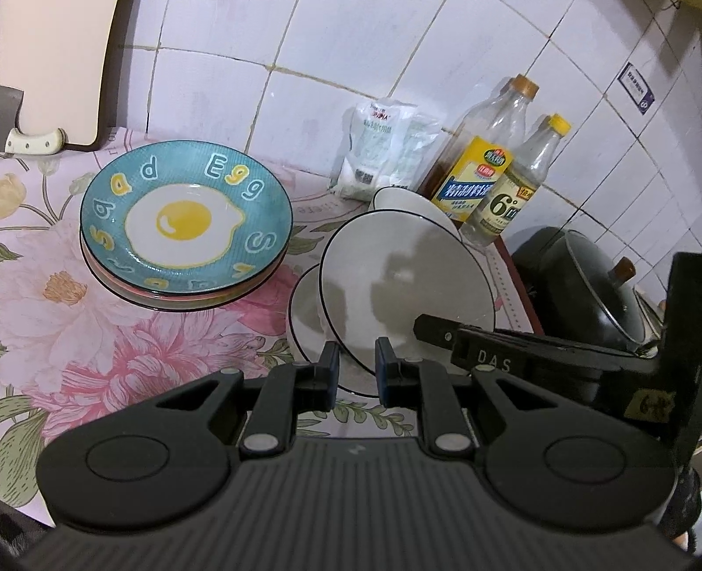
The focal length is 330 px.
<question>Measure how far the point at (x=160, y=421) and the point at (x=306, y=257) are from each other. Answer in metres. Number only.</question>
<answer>0.284</answer>
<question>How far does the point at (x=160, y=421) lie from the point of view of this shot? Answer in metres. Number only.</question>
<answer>0.061</answer>
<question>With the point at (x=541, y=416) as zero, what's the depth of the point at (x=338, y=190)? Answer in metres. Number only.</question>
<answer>0.370</answer>
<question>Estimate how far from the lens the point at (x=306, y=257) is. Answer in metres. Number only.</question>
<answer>0.341</answer>
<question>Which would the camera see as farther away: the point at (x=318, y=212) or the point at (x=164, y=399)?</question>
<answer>point at (x=318, y=212)</answer>
